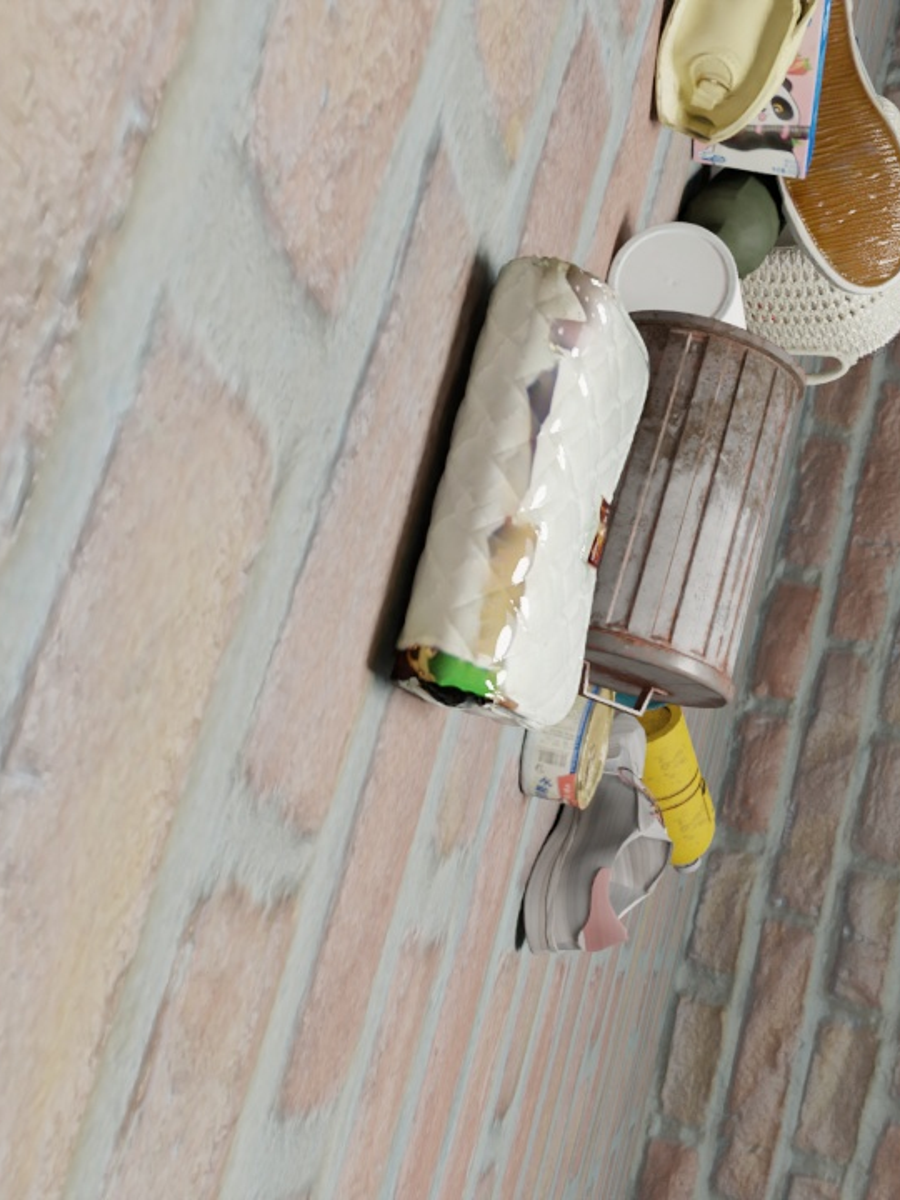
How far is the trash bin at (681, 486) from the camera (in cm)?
86.7
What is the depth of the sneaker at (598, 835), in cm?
116.8
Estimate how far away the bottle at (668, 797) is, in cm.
133.5
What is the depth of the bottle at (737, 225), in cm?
117.2
